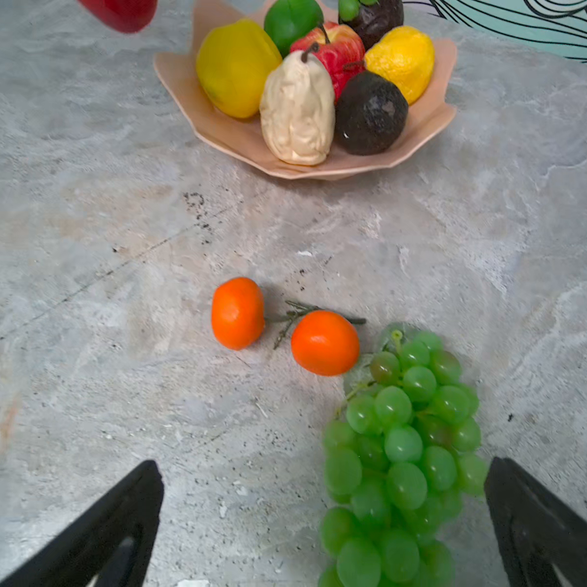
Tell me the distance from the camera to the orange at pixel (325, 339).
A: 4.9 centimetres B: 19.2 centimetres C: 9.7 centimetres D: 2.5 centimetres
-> B
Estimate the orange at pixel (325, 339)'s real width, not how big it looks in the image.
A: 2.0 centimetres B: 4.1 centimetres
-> B
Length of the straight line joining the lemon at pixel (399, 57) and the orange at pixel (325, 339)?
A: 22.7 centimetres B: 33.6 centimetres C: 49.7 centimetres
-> A
